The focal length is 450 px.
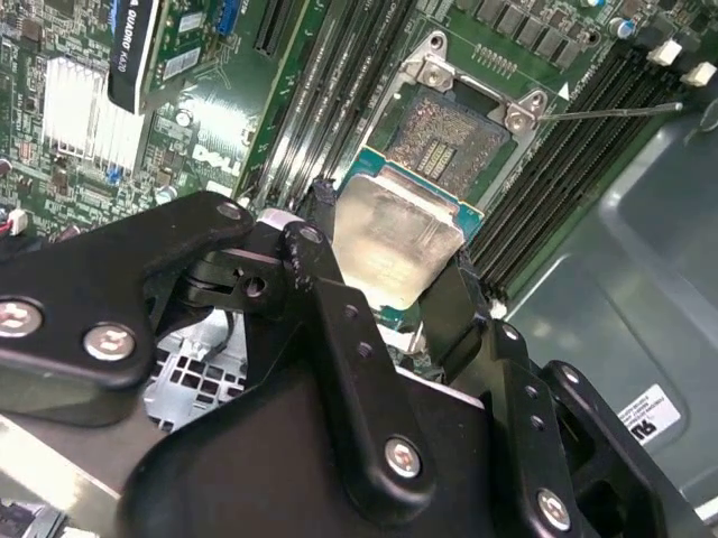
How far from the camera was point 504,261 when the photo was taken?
259 mm

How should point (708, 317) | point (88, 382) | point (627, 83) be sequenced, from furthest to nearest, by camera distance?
1. point (627, 83)
2. point (708, 317)
3. point (88, 382)

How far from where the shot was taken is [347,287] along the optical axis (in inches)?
3.70

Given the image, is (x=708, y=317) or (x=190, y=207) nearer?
(x=190, y=207)

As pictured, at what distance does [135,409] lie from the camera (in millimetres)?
63

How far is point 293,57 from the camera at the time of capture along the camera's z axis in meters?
0.178

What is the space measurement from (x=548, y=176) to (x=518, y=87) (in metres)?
0.048

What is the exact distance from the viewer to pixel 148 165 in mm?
231

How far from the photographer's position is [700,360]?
16.1 centimetres

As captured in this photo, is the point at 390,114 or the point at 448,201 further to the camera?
the point at 390,114

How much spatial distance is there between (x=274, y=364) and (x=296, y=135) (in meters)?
0.151

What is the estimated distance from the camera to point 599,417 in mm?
100

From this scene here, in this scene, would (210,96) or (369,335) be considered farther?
(210,96)

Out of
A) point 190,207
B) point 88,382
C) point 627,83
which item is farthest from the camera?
point 627,83

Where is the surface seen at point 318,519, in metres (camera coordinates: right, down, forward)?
(-0.005, 0.032, 0.056)

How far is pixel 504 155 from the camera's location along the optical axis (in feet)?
0.734

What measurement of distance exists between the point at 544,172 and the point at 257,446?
0.213 meters

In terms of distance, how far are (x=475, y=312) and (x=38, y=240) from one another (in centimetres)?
25.3

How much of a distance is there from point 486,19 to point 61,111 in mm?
199

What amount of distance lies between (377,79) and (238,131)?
0.239ft

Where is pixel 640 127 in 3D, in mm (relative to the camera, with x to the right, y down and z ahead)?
(137, -68, 212)

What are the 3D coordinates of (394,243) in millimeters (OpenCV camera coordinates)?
(12, -7, 144)

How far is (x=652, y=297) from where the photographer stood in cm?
18.9
